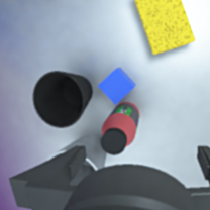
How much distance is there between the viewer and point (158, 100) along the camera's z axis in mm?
375

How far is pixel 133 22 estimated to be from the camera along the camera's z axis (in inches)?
14.11

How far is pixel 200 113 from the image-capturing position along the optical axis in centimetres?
36.5

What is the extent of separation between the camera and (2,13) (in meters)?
0.404

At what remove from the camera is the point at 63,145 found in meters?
0.429

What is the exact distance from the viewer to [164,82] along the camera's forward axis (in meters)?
0.367

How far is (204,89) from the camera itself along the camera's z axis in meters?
0.355
